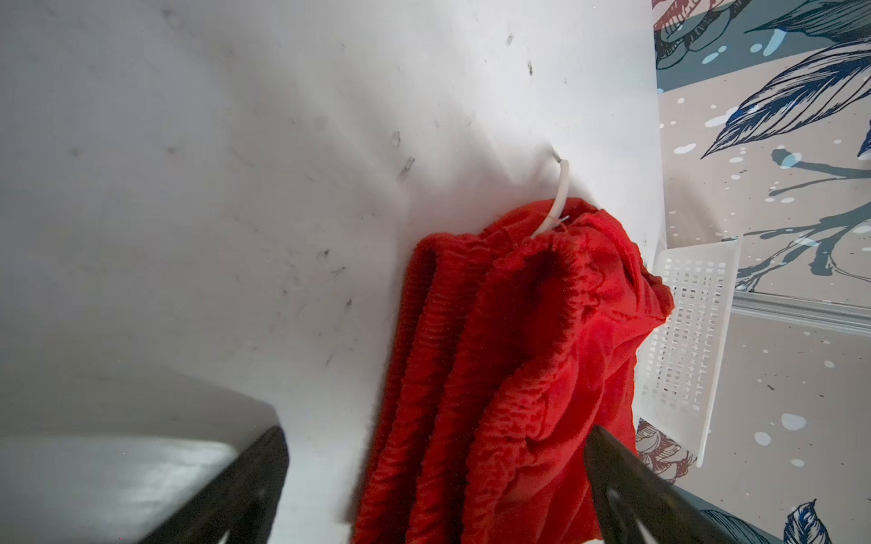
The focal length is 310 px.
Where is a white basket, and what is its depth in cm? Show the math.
Location: (682, 350)
Opposite edges: (666, 434), (699, 245)
Span in the image = sqrt((699 - 666)^2 + (434 - 245)^2) = 192 px
Real span: about 29.1 cm
Depth = focal length * real span / span in the image = 310 * 29.1 / 192 = 47.0 cm
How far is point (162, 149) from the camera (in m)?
0.07
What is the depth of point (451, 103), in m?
0.13
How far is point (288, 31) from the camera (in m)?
0.08
